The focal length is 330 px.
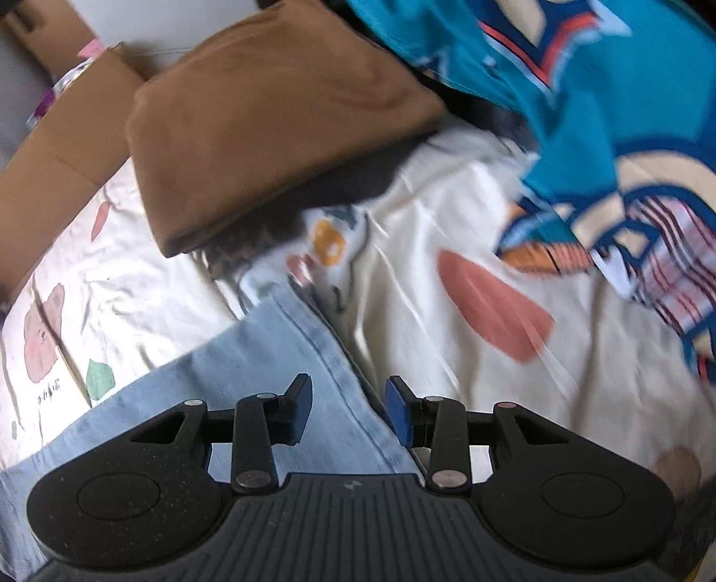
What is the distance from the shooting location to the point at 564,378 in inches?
7.14

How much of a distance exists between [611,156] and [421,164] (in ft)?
0.524

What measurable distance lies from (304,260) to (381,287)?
0.071 meters

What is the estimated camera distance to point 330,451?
0.213 metres

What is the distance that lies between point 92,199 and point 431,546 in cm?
69.3

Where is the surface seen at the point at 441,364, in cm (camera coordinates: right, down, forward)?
(5.7, 4.1, 21.1)

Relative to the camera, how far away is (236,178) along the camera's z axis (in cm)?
23.4

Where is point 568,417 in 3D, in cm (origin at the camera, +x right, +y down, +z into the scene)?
(13.8, 7.4, 17.2)

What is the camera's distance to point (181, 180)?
23.5cm

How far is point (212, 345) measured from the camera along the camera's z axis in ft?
0.857

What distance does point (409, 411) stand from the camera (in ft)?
0.310

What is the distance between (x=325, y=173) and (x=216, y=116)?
113 mm

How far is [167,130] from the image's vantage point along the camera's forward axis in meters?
0.242

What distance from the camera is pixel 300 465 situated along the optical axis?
214mm

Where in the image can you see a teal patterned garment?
[626, 134]

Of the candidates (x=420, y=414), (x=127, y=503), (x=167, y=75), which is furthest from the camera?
(x=167, y=75)

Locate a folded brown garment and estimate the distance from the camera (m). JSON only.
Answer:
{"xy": [268, 116], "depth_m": 0.236}

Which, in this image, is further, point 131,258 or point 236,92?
point 131,258

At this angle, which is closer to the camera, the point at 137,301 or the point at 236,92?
the point at 236,92
